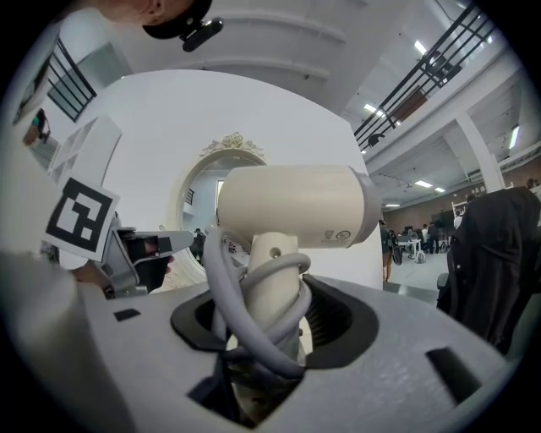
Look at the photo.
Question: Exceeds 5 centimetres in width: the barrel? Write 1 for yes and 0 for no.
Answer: 1

